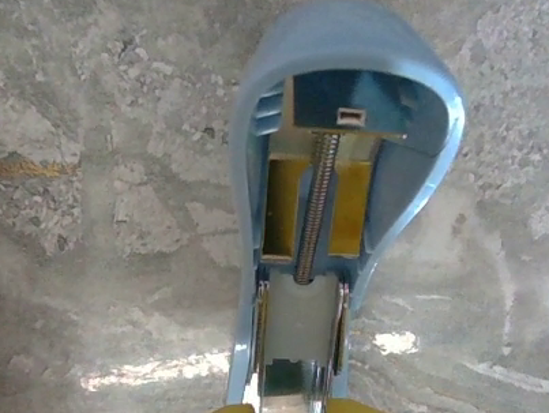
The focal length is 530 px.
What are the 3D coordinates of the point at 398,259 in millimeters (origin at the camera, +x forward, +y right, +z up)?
(116, 27, -12)

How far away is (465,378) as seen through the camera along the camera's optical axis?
0.124 m

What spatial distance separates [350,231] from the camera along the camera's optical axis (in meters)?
0.091

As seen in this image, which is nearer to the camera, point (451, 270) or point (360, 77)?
point (360, 77)

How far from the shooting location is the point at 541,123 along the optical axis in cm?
11.0

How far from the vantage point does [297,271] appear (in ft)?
0.308

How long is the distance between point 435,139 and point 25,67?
0.256ft

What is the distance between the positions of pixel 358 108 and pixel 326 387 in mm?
55

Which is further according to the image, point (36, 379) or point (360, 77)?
point (36, 379)

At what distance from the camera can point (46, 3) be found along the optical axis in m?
0.101

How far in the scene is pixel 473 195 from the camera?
11.3cm

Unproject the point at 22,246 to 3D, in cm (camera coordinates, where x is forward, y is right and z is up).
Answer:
(11.2, -5.3, -0.8)

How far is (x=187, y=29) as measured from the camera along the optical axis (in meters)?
0.103

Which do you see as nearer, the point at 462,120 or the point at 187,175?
the point at 462,120

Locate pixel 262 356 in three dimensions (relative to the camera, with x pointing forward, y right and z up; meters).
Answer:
(0.098, -0.002, -0.028)

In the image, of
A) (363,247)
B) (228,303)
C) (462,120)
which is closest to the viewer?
(462,120)

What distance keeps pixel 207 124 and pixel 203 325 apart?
0.044 meters

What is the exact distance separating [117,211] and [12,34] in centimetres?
3.9

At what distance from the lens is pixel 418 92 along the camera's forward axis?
7.3 cm

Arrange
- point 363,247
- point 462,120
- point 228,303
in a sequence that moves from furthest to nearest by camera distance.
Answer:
point 228,303, point 363,247, point 462,120

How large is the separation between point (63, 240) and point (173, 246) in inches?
0.90

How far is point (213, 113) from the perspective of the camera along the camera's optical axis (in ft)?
0.351

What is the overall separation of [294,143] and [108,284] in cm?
5.7
